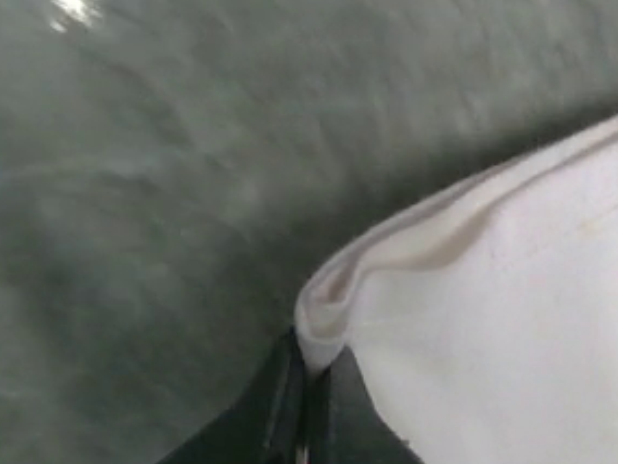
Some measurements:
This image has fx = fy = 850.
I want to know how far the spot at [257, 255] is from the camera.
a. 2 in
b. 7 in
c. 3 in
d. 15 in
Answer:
b. 7 in
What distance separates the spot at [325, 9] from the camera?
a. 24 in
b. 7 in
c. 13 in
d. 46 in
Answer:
b. 7 in
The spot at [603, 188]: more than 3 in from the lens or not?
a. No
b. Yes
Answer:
b. Yes
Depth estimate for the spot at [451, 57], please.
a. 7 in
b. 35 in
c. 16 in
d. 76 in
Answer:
a. 7 in
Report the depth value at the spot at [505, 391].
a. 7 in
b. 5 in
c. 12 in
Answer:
a. 7 in
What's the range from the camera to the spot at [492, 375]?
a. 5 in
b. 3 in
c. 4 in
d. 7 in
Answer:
d. 7 in
